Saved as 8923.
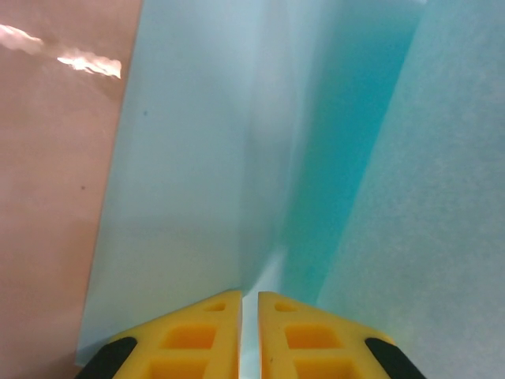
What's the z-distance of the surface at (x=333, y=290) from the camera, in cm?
9.5

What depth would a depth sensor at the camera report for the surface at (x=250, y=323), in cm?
9.7

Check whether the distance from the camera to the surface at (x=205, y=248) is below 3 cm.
No.

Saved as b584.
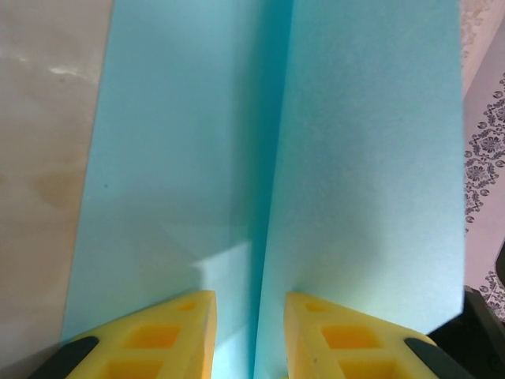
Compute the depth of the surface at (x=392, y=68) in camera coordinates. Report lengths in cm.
8.5

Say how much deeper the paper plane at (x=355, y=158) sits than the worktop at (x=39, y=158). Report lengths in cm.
4.7

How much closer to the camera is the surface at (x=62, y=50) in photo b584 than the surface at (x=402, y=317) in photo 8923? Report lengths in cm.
3.3

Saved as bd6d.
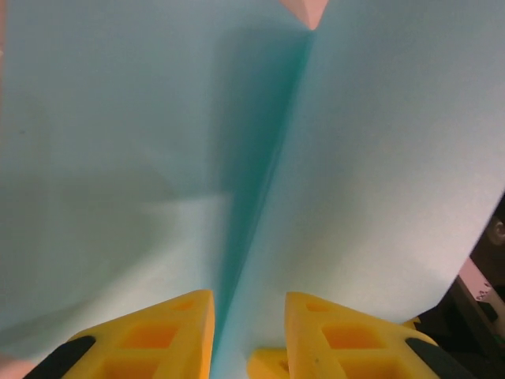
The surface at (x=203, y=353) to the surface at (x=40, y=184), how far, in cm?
5.4

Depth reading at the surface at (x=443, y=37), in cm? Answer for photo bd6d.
7.1

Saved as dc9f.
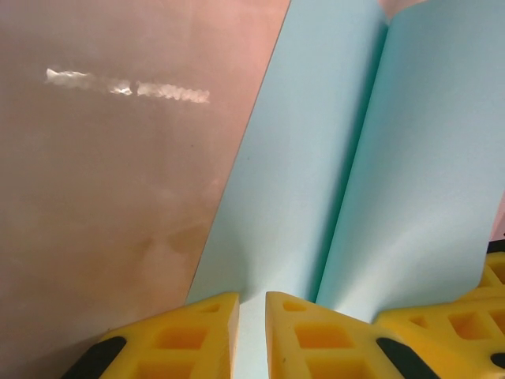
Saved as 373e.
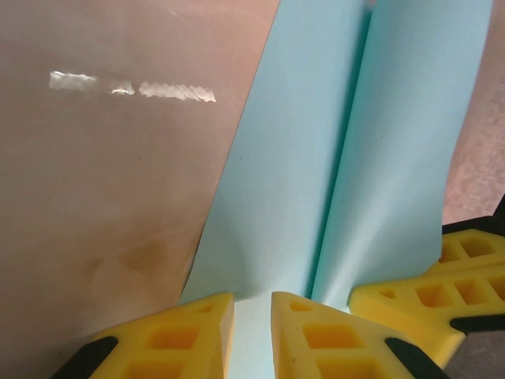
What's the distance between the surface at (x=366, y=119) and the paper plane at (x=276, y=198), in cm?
3.7

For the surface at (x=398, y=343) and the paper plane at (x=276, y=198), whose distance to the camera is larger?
paper plane at (x=276, y=198)

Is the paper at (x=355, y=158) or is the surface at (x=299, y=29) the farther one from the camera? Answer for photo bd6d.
surface at (x=299, y=29)

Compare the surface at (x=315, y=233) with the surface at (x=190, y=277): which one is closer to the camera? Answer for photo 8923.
surface at (x=190, y=277)

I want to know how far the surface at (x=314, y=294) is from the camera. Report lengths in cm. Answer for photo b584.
10.2

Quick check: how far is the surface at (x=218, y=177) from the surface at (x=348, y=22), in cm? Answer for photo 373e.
5.4

